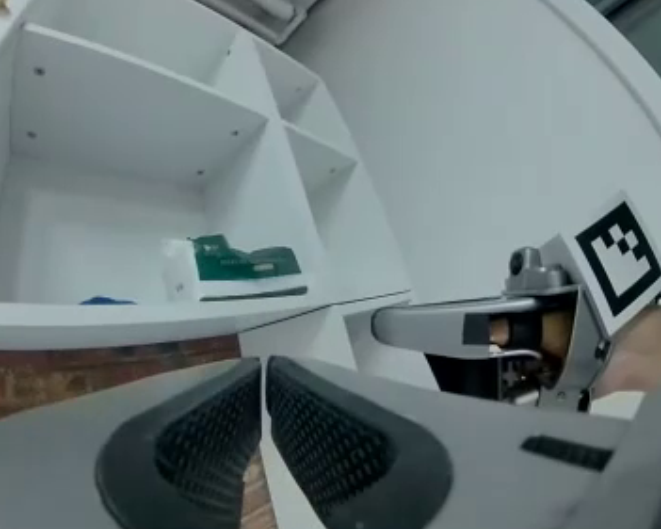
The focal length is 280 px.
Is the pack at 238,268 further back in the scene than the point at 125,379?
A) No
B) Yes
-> A)
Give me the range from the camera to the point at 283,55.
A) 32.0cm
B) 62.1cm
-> B)
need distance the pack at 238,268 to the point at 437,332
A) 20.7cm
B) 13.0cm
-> A)
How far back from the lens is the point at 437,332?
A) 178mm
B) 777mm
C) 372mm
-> A)
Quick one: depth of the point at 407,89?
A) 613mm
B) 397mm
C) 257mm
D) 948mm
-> D)
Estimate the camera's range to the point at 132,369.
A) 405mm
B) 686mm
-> A)
